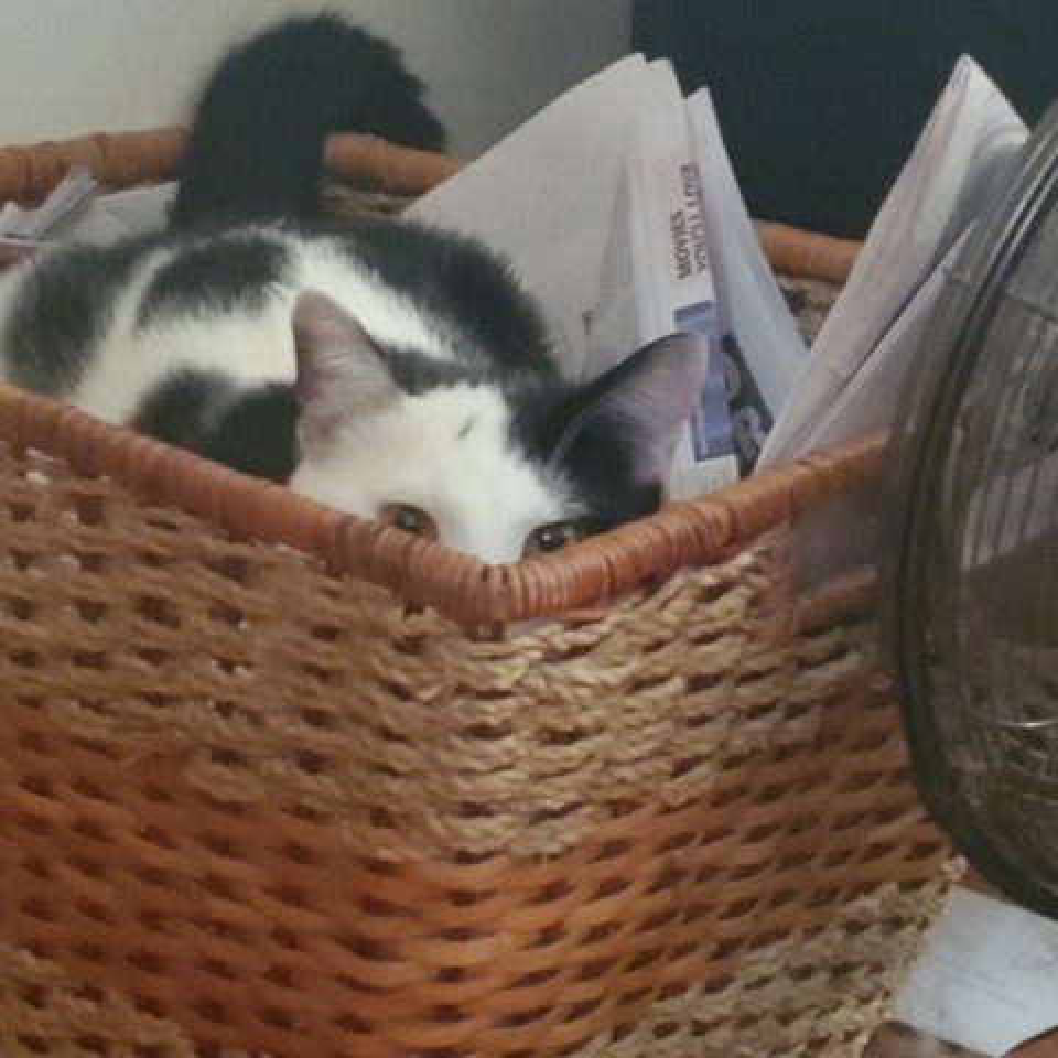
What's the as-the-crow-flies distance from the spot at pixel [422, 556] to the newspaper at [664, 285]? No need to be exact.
~270 millimetres
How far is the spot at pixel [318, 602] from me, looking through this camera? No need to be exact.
~887 millimetres
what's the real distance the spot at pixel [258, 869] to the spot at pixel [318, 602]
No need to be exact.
~116 millimetres
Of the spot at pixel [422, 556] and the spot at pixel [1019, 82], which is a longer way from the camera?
the spot at pixel [1019, 82]
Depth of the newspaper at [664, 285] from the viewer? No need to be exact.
~1091 millimetres
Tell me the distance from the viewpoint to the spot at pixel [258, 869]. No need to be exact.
~951 millimetres
